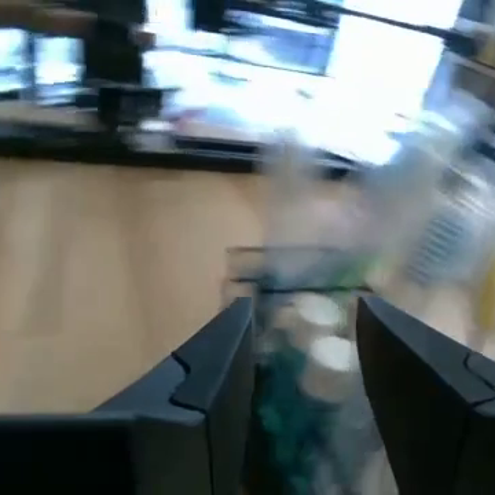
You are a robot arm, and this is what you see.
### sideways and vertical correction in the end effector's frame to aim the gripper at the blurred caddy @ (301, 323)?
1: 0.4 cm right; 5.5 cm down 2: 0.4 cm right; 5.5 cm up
1

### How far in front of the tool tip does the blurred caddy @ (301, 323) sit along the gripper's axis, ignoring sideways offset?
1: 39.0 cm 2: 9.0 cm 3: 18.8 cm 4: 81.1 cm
2

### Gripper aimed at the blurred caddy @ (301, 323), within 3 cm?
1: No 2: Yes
1

